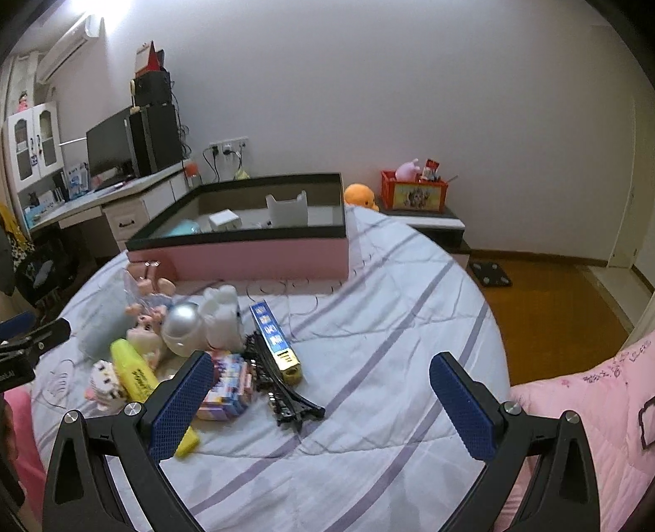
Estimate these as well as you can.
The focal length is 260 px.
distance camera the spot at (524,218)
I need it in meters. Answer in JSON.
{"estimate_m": 1.438}
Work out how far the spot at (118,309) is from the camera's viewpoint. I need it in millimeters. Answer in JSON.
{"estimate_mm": 171}
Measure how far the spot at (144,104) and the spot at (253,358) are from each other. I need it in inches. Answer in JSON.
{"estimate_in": 56.6}
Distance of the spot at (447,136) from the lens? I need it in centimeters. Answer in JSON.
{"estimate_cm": 122.1}
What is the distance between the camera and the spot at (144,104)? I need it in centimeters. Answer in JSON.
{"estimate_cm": 87.0}
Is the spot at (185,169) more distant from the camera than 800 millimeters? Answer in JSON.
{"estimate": true}
